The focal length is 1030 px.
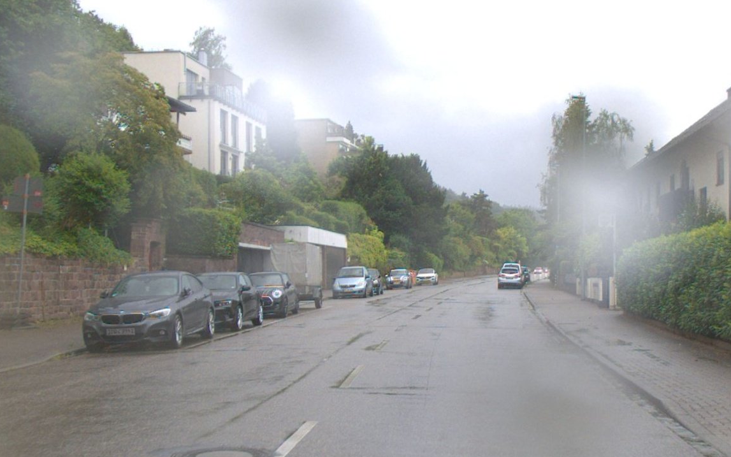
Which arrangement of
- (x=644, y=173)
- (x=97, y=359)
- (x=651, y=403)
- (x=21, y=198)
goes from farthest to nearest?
(x=644, y=173) > (x=21, y=198) > (x=97, y=359) > (x=651, y=403)

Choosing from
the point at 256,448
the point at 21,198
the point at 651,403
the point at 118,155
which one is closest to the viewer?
the point at 256,448

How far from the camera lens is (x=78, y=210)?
30047mm

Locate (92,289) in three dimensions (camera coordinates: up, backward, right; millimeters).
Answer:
(-1720, -30900, -7989)

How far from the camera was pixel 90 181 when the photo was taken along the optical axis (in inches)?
1159

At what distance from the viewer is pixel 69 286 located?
29107 mm

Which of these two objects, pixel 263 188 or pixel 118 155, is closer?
pixel 118 155

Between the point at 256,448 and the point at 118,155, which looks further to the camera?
the point at 118,155

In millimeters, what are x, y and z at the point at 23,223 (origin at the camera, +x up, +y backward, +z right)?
(109, -27582, -8865)

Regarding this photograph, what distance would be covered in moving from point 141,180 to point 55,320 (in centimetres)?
950

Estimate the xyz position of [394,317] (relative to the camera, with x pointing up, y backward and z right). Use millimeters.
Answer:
(-2408, -29008, 834)

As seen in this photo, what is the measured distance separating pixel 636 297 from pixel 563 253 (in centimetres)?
4118

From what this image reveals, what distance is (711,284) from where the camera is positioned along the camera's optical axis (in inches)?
737

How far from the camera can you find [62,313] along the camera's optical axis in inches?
1118

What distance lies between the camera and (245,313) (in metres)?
26.5

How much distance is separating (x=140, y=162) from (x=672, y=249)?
20.6 metres

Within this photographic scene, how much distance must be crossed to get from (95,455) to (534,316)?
72.4 feet

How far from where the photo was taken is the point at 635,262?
2757cm

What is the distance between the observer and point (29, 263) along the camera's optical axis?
26.6 meters

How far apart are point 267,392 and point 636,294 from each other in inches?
685

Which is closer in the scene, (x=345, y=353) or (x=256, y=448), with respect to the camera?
(x=256, y=448)

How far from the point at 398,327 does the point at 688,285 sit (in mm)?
7020

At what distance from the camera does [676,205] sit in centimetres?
4481
